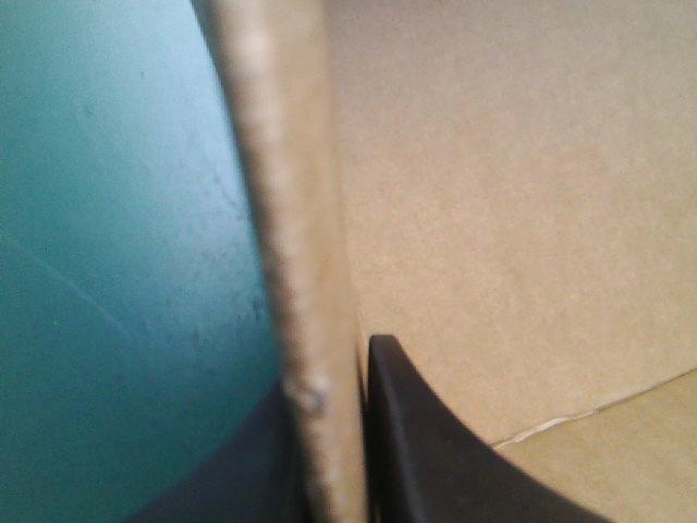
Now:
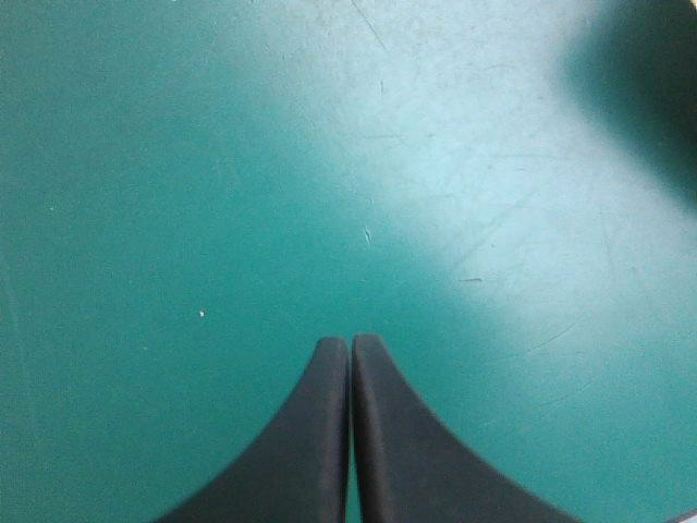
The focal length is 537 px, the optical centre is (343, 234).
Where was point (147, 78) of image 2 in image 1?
out of view
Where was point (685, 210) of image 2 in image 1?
out of view
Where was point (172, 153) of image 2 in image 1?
out of view
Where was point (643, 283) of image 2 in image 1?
out of view
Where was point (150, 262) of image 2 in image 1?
out of view
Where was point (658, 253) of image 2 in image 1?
out of view
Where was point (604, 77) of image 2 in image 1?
out of view
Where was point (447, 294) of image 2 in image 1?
out of view
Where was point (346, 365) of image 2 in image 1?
on the gripper
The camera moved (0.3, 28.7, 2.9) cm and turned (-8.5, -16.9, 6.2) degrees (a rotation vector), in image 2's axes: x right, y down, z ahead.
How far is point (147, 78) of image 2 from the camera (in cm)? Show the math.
Match in image 1: out of view, so can't triangulate
Depth by eye ≈ 25.8 cm
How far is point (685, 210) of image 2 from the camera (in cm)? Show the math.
Match in image 1: out of view, so can't triangulate
Depth by eye ≈ 22.7 cm
